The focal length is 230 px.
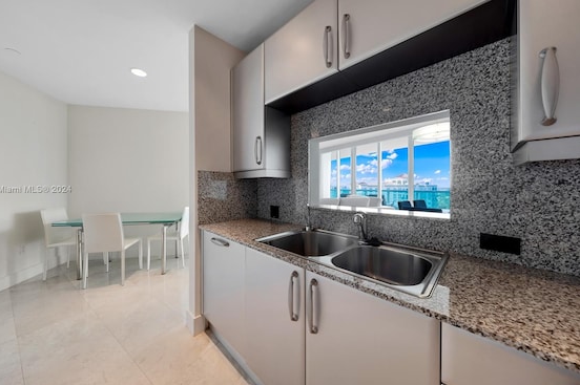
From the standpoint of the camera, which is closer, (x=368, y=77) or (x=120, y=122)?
(x=368, y=77)

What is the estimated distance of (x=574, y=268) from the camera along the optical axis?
3.05ft

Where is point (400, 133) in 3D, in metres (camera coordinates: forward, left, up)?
(1.52, -0.70, 0.38)

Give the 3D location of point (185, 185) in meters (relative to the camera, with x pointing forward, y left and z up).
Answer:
(3.97, 1.90, 0.14)

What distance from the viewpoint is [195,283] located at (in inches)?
69.3

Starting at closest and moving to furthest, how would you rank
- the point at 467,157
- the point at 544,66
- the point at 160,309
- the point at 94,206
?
the point at 544,66 < the point at 467,157 < the point at 160,309 < the point at 94,206

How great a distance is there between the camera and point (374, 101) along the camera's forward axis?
146cm

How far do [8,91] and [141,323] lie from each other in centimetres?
307

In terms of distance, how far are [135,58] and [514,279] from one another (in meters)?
3.15

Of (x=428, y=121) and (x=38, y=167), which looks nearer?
(x=428, y=121)

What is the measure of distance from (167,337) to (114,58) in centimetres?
265

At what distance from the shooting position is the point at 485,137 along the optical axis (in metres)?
1.10

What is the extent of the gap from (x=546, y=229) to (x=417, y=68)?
36.2 inches

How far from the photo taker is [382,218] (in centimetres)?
144

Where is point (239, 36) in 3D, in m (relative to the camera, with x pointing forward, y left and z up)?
(1.88, 0.44, 1.32)

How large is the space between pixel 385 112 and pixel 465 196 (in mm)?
625

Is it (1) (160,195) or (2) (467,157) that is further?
(1) (160,195)

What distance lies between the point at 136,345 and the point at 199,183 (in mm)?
1282

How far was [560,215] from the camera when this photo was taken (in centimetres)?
95

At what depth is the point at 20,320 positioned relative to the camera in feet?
6.01

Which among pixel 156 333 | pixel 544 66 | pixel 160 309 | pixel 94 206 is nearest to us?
pixel 544 66

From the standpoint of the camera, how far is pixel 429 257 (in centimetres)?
115

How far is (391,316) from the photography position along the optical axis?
745 millimetres
